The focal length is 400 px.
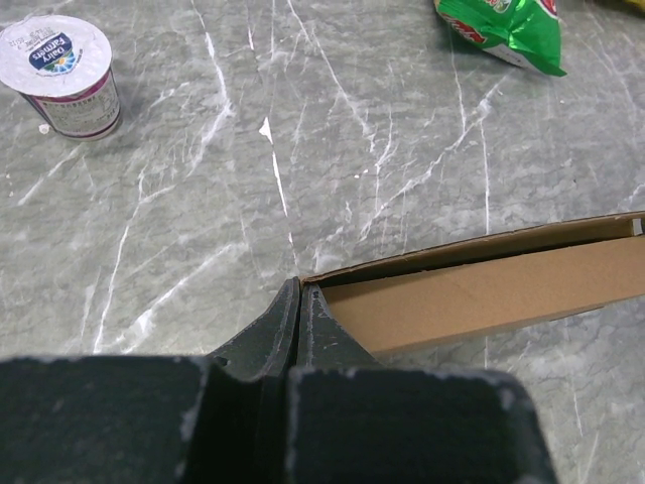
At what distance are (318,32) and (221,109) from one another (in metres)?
0.145

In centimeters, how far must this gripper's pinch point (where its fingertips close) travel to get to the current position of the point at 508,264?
10.0

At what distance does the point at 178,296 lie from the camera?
11.12 inches

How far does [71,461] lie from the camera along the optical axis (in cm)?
2.9

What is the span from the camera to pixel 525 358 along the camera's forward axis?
312 millimetres

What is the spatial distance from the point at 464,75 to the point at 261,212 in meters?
0.277

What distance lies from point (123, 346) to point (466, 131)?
0.356 meters

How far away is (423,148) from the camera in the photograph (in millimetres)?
374

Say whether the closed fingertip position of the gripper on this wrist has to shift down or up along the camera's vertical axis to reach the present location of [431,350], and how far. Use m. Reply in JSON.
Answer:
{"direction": "down", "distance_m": 0.063}

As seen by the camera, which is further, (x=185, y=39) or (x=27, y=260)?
(x=185, y=39)

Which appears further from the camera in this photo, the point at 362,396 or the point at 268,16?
the point at 268,16

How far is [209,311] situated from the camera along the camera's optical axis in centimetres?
28.3

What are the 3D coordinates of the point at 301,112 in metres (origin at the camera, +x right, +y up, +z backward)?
(-0.018, 0.122, -0.365)

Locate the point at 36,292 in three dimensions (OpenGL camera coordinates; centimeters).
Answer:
(-19.4, -3.3, -26.6)

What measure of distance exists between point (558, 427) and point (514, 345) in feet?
0.215

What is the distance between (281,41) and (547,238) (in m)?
0.319

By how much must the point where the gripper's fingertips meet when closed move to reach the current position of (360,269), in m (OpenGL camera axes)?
(0.022, 0.007, -0.018)

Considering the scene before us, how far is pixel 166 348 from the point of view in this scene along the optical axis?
268 mm

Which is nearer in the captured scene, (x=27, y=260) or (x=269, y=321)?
(x=269, y=321)

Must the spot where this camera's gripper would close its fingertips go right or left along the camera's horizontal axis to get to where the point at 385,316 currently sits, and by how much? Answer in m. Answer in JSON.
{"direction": "right", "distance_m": 0.033}

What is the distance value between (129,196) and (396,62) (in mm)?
295

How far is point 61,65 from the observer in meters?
0.265

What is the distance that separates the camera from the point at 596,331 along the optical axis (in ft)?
1.093

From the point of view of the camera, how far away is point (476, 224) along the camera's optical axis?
13.87 inches

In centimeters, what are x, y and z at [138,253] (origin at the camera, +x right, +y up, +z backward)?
(-13.4, -0.7, -28.9)

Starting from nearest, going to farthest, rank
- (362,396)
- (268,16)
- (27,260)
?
(362,396) < (27,260) < (268,16)

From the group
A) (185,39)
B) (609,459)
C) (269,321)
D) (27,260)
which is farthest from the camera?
(185,39)
